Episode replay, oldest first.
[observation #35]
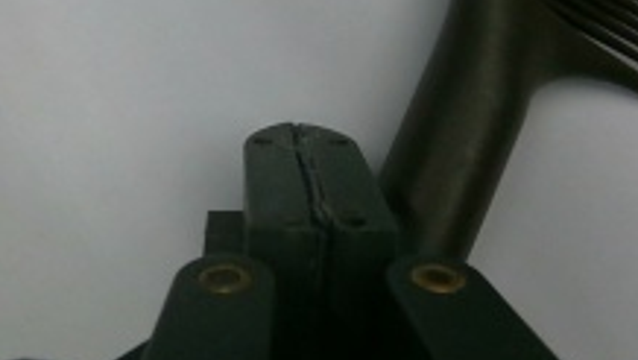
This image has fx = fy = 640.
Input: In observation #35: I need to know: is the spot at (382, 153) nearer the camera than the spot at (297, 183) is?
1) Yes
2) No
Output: 2
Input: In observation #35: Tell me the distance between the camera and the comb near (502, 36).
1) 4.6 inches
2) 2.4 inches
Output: 1
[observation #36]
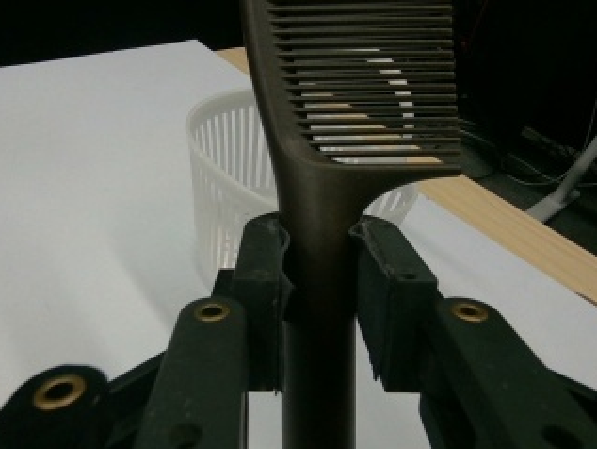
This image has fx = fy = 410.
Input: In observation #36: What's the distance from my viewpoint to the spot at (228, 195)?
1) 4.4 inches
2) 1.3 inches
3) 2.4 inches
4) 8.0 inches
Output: 4
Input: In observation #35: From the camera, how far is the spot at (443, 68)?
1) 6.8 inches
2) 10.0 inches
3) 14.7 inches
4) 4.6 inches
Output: 4
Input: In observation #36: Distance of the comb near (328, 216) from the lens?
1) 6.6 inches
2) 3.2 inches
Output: 2
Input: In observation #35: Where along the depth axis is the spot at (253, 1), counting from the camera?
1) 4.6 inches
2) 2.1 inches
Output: 1
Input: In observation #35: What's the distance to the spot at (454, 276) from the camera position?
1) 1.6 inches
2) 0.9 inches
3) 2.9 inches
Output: 3
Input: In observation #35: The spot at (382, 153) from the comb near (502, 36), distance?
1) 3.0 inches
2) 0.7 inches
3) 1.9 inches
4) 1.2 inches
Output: 4
